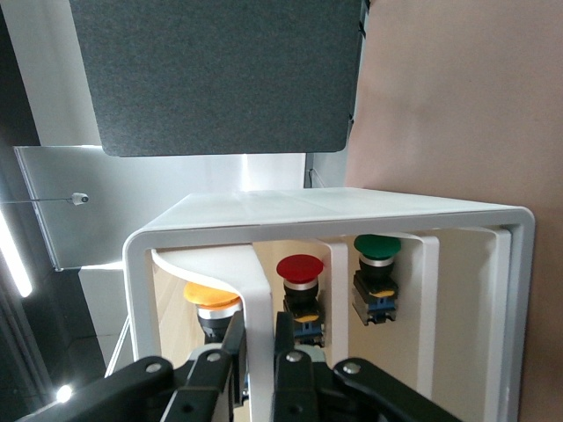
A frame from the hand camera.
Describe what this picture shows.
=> A black gripper reaches toward a white open-fronted holder with curved dividers, which contains pushbuttons with orange, red and green caps, with a dark grey panel and ceiling lights in the background.
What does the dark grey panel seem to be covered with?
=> Fabric or felt
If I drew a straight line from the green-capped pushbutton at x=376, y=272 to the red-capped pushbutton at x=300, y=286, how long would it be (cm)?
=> ~6.6 centimeters.
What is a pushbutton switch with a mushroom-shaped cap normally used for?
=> It is pressed by hand to start, stop or otherwise control a machine or electrical circuit.
